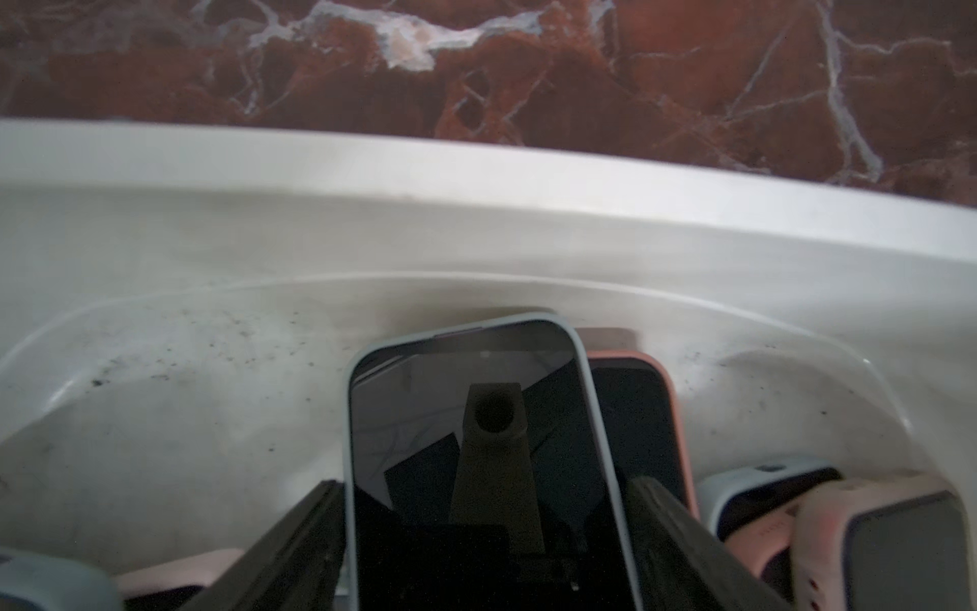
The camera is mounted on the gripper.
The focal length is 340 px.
Q1. What move in the gripper's own frame would carry the fingertips to the off-white storage box seen at 476,174?
A) 0.2 cm left, 8.1 cm up, 0.9 cm back
B) 0.2 cm left, 8.1 cm down, 0.9 cm back
A1. A

Q2. What move in the gripper's own frame would carry the fingertips to the pale-blue case seen at 402,423?
A) 2.4 cm right, 1.6 cm up, 0.9 cm forward
B) 2.4 cm left, 1.6 cm up, 0.9 cm forward
A2. B

